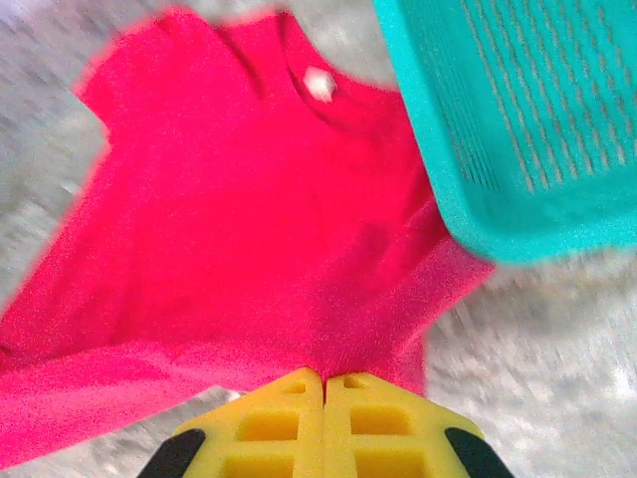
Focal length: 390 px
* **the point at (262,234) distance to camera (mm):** 364
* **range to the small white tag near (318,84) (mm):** 338
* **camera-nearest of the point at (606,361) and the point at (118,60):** point at (606,361)
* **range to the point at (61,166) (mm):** 517
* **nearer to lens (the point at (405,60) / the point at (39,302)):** point at (405,60)
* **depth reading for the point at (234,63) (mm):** 374
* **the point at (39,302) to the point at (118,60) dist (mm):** 315
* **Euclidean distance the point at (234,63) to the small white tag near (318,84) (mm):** 97
